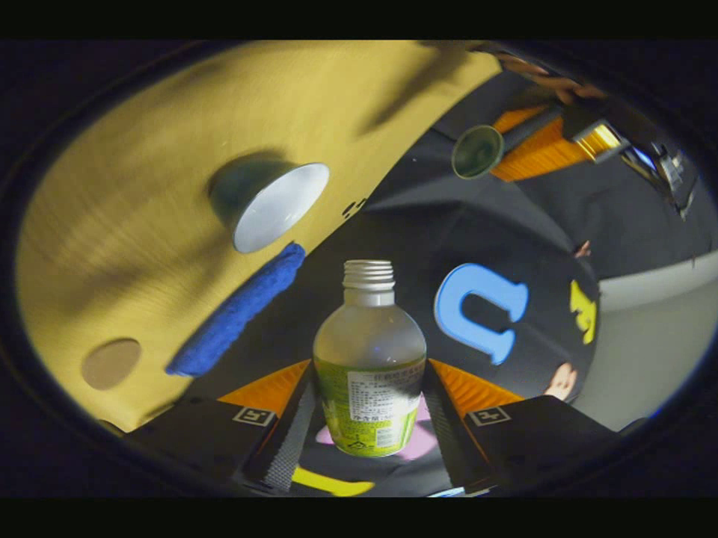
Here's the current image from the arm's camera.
Q1. Which one's nearer, the point at (345,401) or the point at (376,182)? Answer in a sentence.
A1. Of the point at (345,401) and the point at (376,182), the camera is closer to the point at (345,401).

Q2. Say the depth of the point at (438,148). Answer in a sentence.
A2. The camera is separated from the point at (438,148) by 49 cm.

Q3. Estimate the camera's range to the point at (461,341). Answer in a sentence.
A3. The point at (461,341) has a depth from the camera of 49 cm.

Q4. Estimate the distance from the camera to the point at (517,379). Answer in a sentence.
A4. From where the picture was taken, the point at (517,379) is about 46 cm away.

Q5. How far into the scene is the point at (385,335), counting from the camera? Answer in a sentence.
A5. The point at (385,335) is at a depth of 10 cm.

Q6. What is the distance between the camera and the point at (438,162)? Answer in a sentence.
A6. In camera coordinates, the point at (438,162) has a depth of 50 cm.

